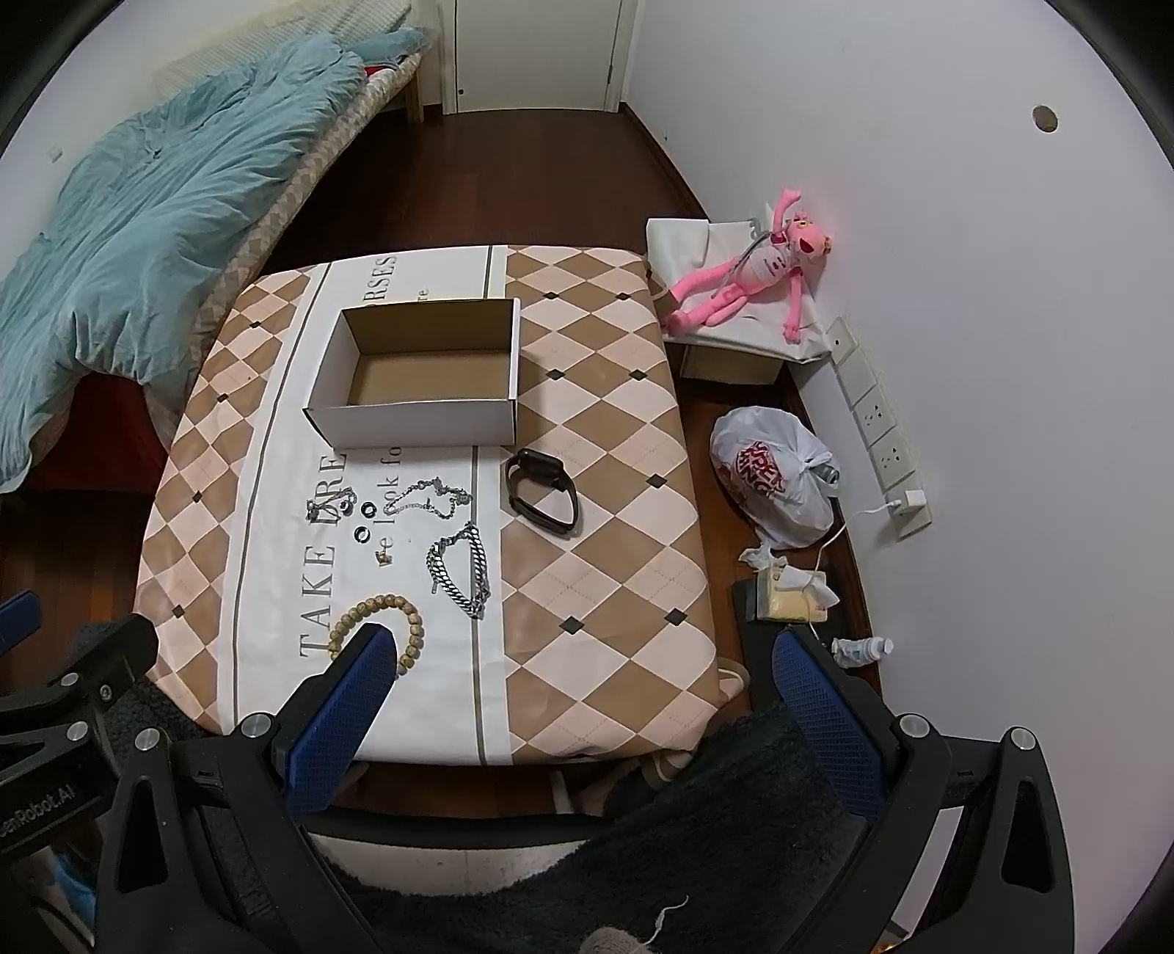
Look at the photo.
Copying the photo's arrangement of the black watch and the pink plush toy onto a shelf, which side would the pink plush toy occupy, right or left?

Right.

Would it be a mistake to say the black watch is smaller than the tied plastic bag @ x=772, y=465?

No.

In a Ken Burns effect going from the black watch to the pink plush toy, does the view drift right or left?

Right.

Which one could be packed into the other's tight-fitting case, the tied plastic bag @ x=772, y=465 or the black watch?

The black watch.

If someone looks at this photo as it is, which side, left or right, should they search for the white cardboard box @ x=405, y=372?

Left.

